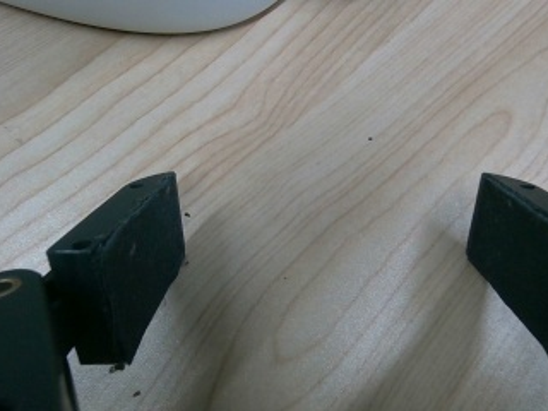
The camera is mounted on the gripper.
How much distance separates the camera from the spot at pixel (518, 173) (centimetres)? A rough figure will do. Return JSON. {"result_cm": 11}
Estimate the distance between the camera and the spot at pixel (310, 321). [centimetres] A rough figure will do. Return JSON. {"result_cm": 9}
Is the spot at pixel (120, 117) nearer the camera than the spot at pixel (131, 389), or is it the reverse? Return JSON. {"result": "spot at pixel (131, 389)"}
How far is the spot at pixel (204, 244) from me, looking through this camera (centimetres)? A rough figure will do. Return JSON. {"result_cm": 10}
